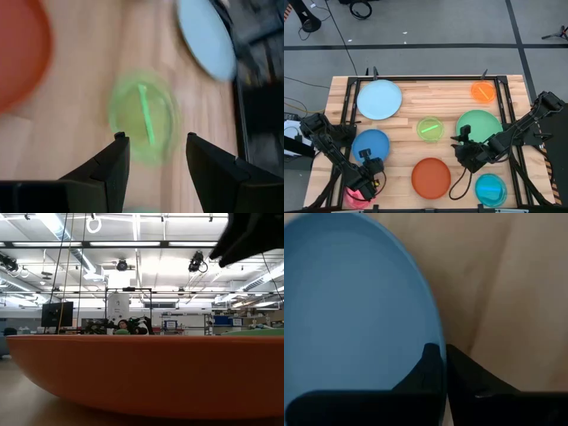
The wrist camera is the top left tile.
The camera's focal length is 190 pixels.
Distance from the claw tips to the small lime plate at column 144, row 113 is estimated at 21.1 centimetres.
